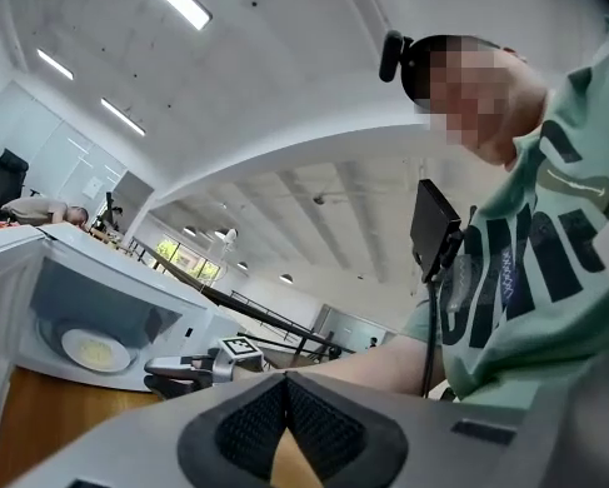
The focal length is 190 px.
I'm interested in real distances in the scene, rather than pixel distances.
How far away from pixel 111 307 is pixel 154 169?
5.337m

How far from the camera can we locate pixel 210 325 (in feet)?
1.149

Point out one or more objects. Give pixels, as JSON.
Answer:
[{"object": "plate", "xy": [98, 352]}]

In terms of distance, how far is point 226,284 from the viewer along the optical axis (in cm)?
710.5

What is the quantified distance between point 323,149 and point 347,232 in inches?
156.77

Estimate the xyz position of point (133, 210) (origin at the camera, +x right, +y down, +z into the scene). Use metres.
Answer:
(-4.442, -1.081, 3.905)

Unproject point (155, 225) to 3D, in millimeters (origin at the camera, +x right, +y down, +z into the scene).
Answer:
(-5122, -829, 5522)

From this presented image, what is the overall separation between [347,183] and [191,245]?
5.978m

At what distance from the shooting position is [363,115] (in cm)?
115.1

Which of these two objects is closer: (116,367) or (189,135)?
(116,367)

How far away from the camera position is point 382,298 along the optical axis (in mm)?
6231

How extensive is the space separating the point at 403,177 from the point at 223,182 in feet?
8.460

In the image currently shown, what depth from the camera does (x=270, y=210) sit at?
18.554 ft

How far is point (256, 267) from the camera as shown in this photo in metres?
7.951

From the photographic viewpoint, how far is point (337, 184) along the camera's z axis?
3667mm

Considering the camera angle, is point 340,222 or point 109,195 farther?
point 340,222

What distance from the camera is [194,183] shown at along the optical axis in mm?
2526

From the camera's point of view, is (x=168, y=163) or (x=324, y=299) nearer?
(x=168, y=163)
